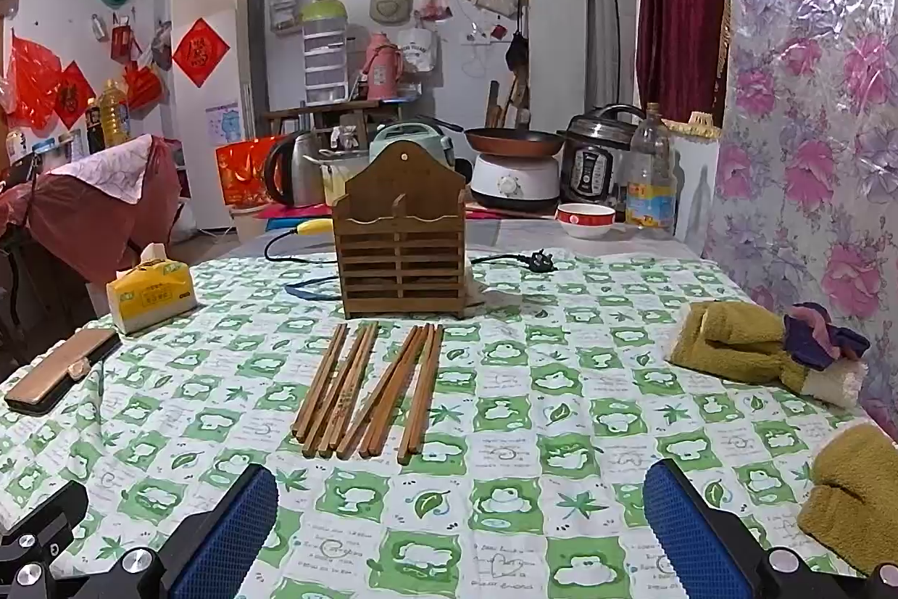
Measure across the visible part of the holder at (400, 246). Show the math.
True size ≈ 14.5 cm
Opposite edges: (334, 235), (465, 227)
Size in pixels = √((465 − 334)² + (235 − 227)²) = 131 px
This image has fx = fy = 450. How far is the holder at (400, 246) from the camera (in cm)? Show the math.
Distance from the camera = focal length × true size ÷ size in pixels = 450 × 14.5 ÷ 131 = 49.8 cm
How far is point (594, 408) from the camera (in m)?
0.344
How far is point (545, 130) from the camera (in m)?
2.239
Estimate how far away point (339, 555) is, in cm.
21.7
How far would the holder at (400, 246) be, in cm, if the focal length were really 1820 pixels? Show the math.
Distance from the camera = focal length × true size ÷ size in pixels = 1820 × 14.5 ÷ 131 = 201.5 cm
